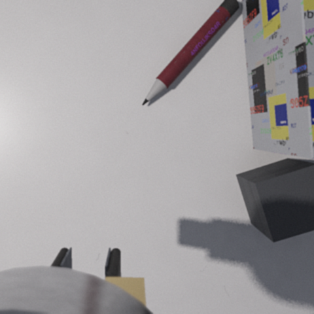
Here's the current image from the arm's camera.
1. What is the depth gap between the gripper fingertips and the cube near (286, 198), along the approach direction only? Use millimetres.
Roughly 50 millimetres.
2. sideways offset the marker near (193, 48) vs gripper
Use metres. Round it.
For the marker near (193, 48): 0.07 metres right.
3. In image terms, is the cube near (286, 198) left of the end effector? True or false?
False.
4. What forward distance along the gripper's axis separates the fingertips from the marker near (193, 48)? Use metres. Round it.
Roughly 0.08 metres ahead of the tips.
